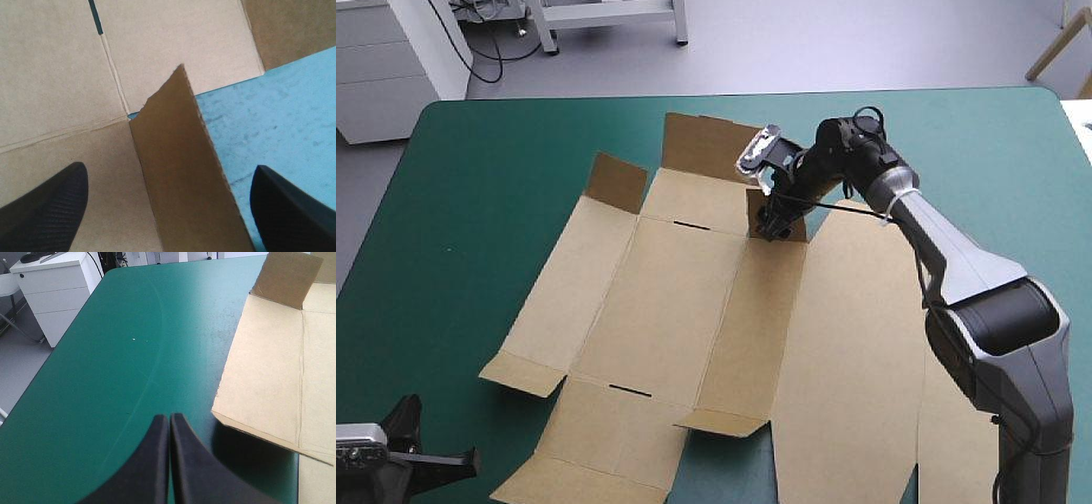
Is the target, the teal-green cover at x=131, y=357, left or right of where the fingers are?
left
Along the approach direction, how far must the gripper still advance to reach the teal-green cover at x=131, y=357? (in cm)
30.7
